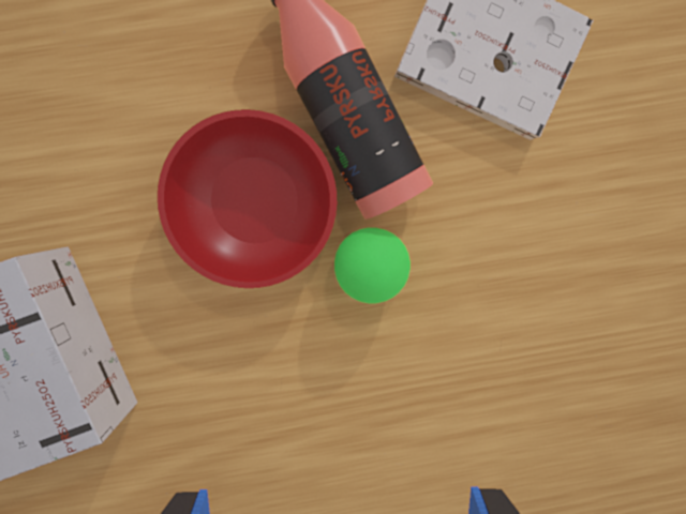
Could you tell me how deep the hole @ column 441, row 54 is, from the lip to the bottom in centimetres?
0.7
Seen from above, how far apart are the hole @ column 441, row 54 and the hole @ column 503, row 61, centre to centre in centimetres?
4.7
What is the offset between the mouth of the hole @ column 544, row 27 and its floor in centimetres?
0.3
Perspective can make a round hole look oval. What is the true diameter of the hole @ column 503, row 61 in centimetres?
1.5
